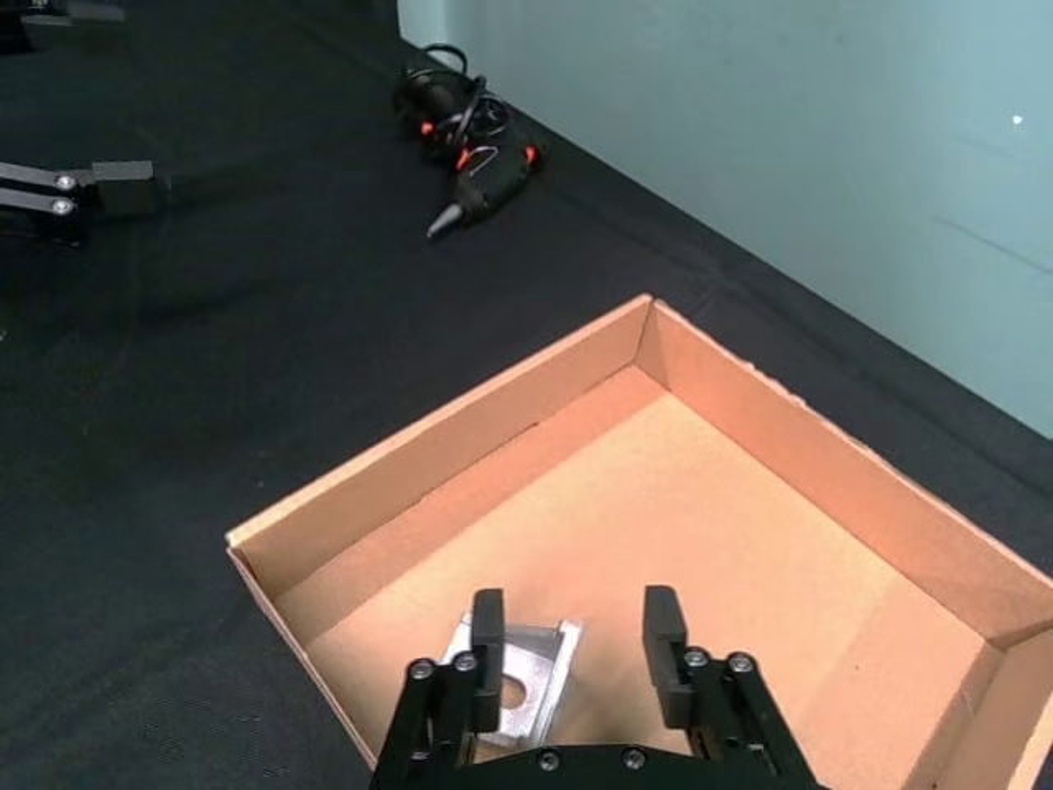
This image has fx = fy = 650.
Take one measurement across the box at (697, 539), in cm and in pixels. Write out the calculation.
True size ≈ 25.5 cm
Opposite edges: (263, 513), (1020, 560)
Apparent size = √((1020 − 263)² + (560 − 513)²) = 758 px
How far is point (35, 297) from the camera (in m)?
0.31
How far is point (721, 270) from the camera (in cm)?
38.1
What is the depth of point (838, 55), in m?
0.56
